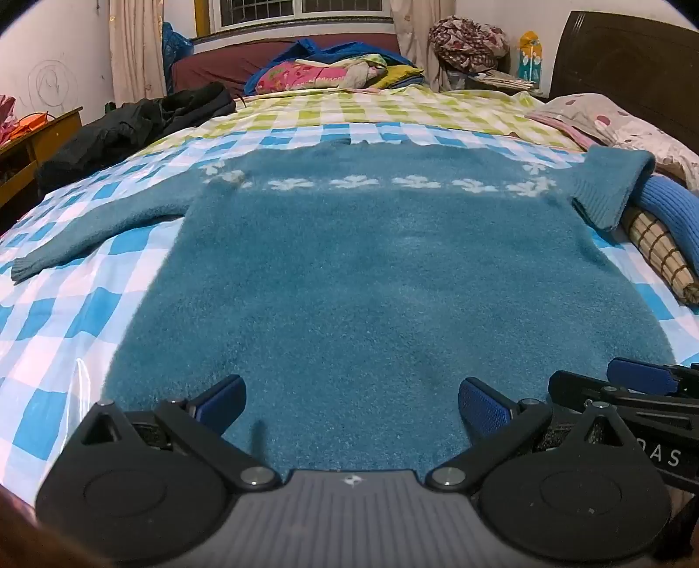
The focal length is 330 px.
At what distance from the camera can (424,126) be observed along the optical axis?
62.7 cm

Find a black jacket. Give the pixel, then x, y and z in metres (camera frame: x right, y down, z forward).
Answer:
(131, 126), at (-0.568, -0.452, 0.602)

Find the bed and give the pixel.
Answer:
(65, 314)

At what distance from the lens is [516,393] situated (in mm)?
164

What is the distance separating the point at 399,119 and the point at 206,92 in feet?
2.084

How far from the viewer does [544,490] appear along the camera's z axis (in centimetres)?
4.8

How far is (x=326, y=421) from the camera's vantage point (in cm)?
15.7

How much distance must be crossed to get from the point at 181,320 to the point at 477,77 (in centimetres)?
188.1

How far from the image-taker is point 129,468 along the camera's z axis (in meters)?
0.051

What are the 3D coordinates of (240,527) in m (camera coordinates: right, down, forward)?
(-0.019, 0.039, 0.044)

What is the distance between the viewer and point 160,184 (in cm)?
37.3

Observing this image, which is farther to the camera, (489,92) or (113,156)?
(489,92)

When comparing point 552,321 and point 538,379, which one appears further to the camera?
point 552,321

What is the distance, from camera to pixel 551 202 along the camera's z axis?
1.022ft

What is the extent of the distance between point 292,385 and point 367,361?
44 millimetres

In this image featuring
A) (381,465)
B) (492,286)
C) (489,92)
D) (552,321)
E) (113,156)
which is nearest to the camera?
(381,465)

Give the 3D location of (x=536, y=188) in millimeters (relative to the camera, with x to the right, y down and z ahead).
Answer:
(226, -142, 339)

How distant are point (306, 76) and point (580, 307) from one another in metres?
1.834

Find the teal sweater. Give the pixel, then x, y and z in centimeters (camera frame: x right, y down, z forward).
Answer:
(371, 279), at (1.3, -1.6, 23.1)

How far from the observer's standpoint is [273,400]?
16.6cm

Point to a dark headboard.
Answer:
(629,57)
